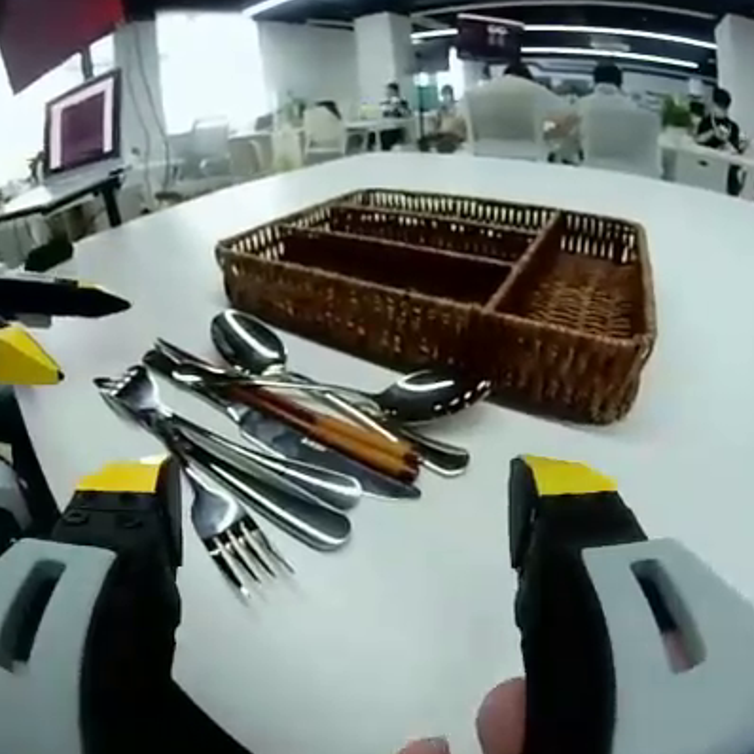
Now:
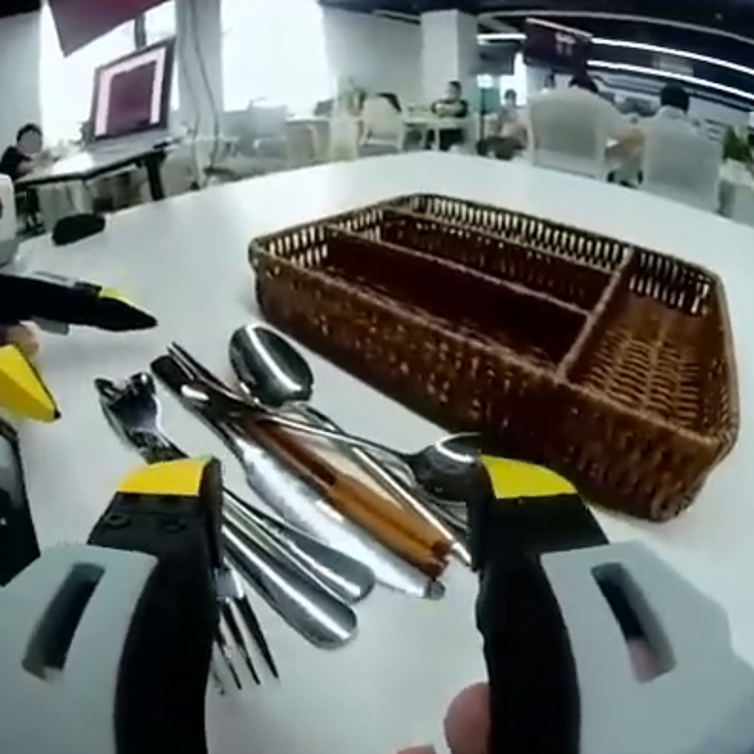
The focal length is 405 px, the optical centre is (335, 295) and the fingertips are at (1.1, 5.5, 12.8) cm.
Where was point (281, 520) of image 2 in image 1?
[275, 456]
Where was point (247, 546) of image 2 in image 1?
[246, 484]
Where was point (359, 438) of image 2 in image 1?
[330, 385]
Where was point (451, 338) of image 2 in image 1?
[394, 293]
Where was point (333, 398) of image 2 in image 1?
[305, 360]
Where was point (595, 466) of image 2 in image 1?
[534, 383]
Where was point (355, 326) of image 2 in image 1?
[315, 305]
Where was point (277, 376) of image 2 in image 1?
[254, 347]
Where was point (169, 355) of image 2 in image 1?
[156, 349]
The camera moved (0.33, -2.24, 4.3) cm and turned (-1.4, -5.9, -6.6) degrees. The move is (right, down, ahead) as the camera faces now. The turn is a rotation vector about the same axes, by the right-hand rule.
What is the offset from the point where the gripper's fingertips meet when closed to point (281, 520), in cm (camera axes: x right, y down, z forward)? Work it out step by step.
Same point in image 1: (275, 456)
Lens distortion: too large to triangulate
Estimated depth ≈ 15.4 cm
Right of the camera ≈ -2.3 cm
Down from the camera ≈ 9.7 cm
From the fingertips = (right, down, depth) - fingertips = (-2.3, 9.7, 15.4) - (1.1, 5.5, 12.8) = (-3.4, 4.2, 2.6) cm
Between the fingers? no
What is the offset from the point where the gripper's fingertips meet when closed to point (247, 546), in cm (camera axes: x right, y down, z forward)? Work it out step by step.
Same point in image 1: (246, 484)
Lens distortion: too large to triangulate
Estimated depth ≈ 14.0 cm
Right of the camera ≈ -3.6 cm
Down from the camera ≈ 10.4 cm
From the fingertips = (right, down, depth) - fingertips = (-3.6, 10.4, 14.0) - (1.1, 5.5, 12.8) = (-4.7, 4.9, 1.2) cm
Between the fingers? no
